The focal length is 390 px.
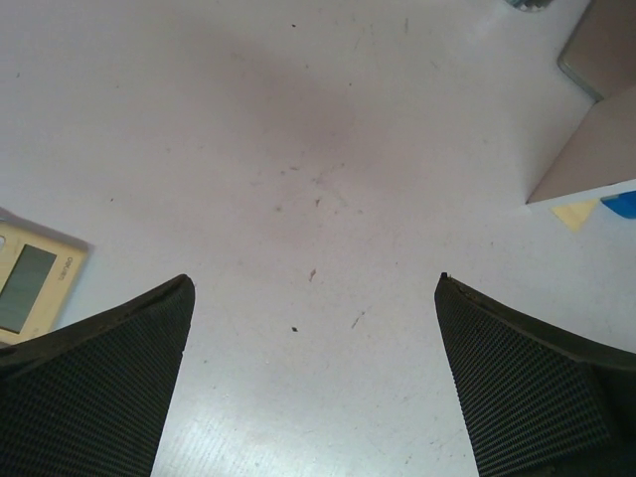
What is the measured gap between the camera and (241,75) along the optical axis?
13.23 inches

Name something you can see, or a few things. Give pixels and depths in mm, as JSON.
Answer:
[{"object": "beige calculator", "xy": [30, 283], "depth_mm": 277}]

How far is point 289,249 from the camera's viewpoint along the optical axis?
0.33m

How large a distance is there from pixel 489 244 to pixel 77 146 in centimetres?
36.9

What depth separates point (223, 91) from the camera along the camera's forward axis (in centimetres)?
33.1

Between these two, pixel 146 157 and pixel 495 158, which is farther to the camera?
pixel 495 158

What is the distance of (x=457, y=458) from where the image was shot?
349mm

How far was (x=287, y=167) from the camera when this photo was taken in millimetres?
338

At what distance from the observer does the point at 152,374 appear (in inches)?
4.42

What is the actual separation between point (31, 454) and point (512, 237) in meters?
0.40

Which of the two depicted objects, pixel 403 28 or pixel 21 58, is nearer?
pixel 21 58

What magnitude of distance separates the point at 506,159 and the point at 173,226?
0.32 m

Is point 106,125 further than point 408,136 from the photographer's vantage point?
No

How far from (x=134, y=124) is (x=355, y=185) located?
0.19m

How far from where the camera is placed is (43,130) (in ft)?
0.98

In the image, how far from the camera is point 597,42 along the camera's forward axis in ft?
1.36

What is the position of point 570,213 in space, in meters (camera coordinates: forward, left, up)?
(0.395, -0.258, 0.025)

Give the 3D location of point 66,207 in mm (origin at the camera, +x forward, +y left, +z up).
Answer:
(298, 194, 24)
